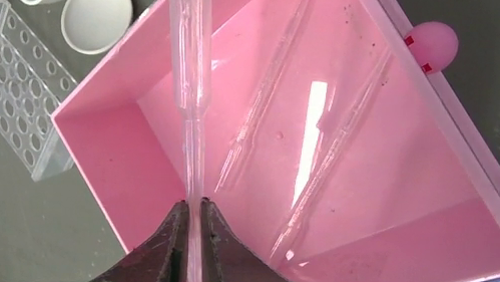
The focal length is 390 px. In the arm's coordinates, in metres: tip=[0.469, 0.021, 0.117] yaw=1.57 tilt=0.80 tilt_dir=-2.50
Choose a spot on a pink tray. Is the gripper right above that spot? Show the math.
Pink tray: at (418, 212)
Where the gripper would land: (283, 156)
Gap right in the image ~ 0.073 m
Gap up in the image ~ -0.018 m
Image right, in the arm's axes = (cos(yaw), sin(yaw)) = (cos(1.57), sin(1.57)) = (0.001, 1.000)
Image up, in the arm's axes = (-sin(yaw), cos(yaw)) = (-1.000, 0.001)
Move = gap right * image right + gap up * image up = 0.073 * (0.001, 1.000) + (-0.018) * (-1.000, 0.001) = (0.018, 0.073) m
Target = tip + move = (0.469, 0.021) + (0.018, 0.073) = (0.487, 0.094) m
Distance to move = sqrt(0.018**2 + 0.073**2) = 0.075 m
Lined up (within 0.02 m)? 0.075 >= 0.02, so no
